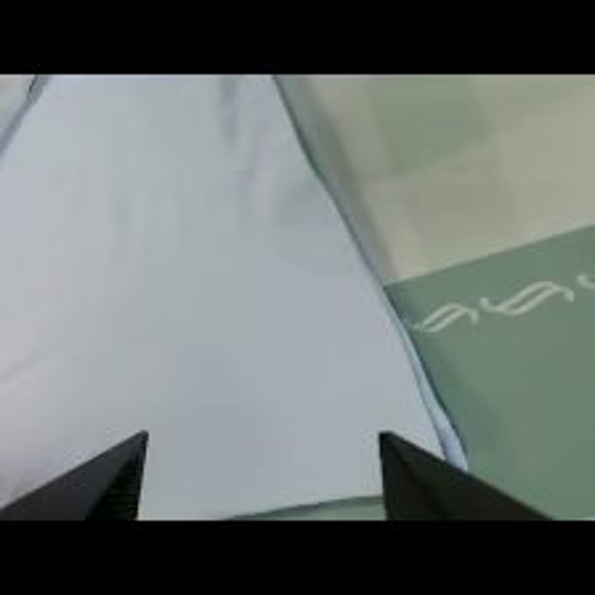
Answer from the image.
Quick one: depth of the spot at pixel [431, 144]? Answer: about 23.4 cm
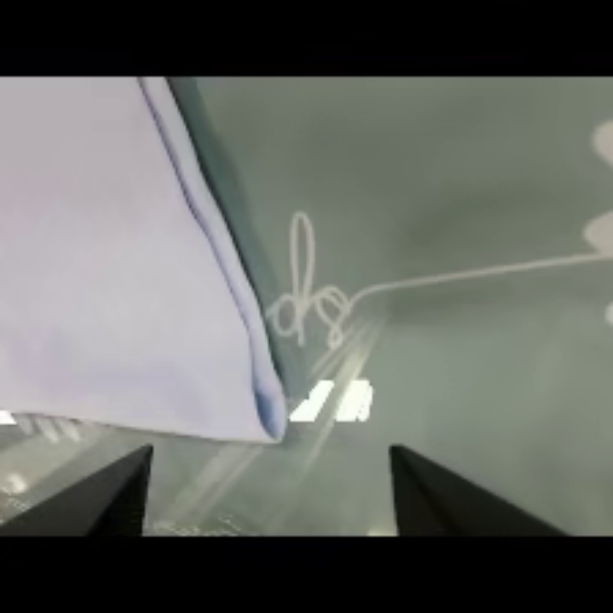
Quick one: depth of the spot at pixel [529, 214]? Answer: about 15.5 cm
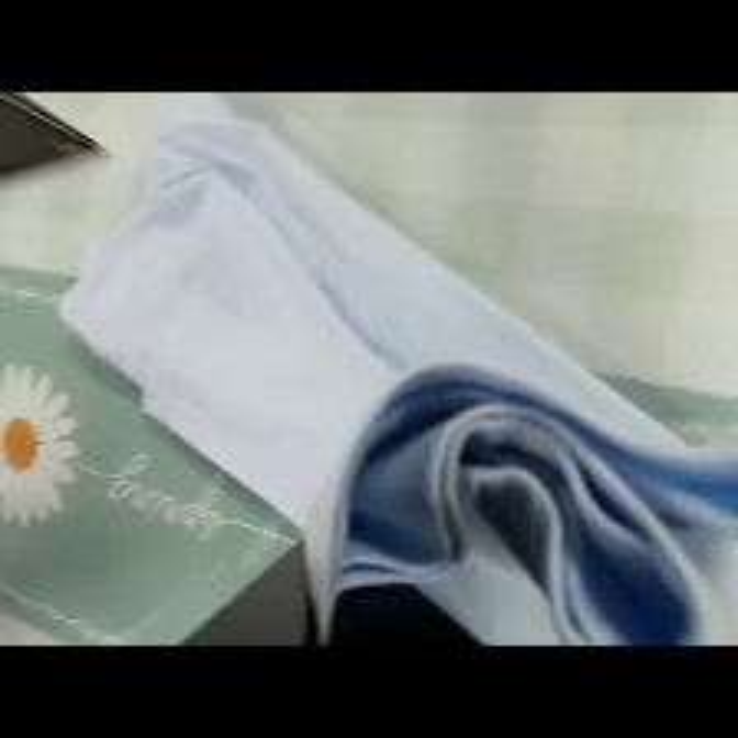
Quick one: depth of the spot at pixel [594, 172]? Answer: about 37.9 cm
